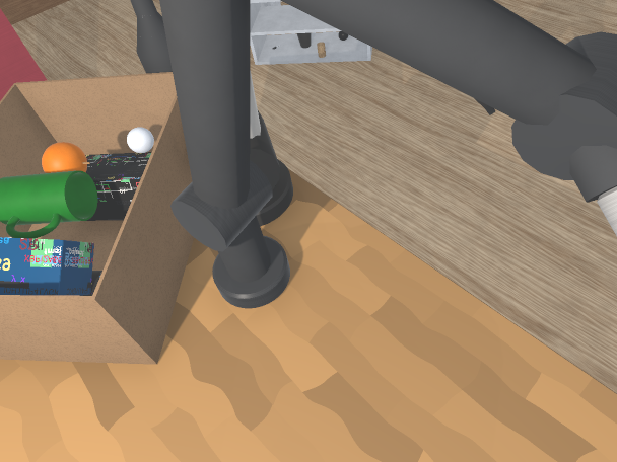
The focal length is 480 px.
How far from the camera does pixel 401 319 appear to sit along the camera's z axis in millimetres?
618

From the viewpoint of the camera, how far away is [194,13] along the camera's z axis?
30.6 centimetres

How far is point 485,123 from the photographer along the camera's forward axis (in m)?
2.130

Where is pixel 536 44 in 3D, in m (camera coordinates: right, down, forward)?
(0.155, -0.128, 0.326)

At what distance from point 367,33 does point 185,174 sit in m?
0.470

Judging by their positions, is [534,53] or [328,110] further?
[328,110]

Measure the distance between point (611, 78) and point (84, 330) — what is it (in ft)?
1.874

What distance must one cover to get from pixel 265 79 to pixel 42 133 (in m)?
1.858

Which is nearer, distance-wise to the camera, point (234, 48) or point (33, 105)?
point (234, 48)

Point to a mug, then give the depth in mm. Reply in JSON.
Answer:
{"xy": [43, 201], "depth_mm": 621}

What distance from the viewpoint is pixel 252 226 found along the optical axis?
0.577 metres

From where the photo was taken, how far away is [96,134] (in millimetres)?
853

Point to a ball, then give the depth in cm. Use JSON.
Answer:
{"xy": [140, 140], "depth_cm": 76.2}

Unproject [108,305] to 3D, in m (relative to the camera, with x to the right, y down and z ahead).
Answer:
(-0.216, 0.080, 0.517)

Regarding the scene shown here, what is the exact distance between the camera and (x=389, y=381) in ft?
1.875

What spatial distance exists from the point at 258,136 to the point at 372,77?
1940 millimetres

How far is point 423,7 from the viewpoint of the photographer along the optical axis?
11.61 inches

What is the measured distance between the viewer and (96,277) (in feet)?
2.084
